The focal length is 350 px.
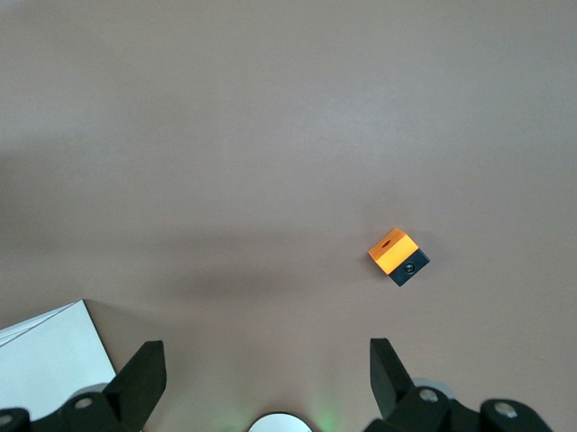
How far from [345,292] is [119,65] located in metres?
0.608

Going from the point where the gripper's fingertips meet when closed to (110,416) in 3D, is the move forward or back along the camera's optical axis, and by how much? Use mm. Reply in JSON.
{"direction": "back", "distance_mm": 66}

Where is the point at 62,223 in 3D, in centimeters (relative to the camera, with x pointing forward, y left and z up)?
(68.8, 45.3, -1.2)

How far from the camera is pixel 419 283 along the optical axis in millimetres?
677

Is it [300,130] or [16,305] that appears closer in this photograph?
[300,130]

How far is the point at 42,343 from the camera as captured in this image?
0.576 m

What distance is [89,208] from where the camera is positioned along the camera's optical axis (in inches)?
26.83

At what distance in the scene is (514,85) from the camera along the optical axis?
2.030 feet

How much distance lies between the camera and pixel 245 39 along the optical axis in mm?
626

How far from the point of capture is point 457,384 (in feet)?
2.308

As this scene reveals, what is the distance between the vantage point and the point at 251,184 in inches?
26.09

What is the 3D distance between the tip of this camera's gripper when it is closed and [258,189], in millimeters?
515

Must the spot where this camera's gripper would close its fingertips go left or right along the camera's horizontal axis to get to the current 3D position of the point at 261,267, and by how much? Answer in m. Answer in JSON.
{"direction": "left", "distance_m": 0.047}

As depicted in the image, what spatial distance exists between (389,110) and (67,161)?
2.038 ft

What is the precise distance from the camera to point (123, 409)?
11.4 cm

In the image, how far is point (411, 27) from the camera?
612mm

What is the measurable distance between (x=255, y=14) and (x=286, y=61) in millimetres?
98

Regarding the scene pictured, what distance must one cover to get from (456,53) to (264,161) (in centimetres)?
39.4

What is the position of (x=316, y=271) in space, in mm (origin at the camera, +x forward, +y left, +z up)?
(682, -51, -105)

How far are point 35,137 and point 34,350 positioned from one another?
1.292 ft

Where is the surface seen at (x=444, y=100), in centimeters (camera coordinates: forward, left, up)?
(62.7, -27.7, 21.2)

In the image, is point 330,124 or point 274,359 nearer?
point 330,124

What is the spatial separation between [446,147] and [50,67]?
75.3 centimetres

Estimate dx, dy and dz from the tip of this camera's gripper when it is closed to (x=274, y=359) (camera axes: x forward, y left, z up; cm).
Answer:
(54.7, 2.2, -23.1)
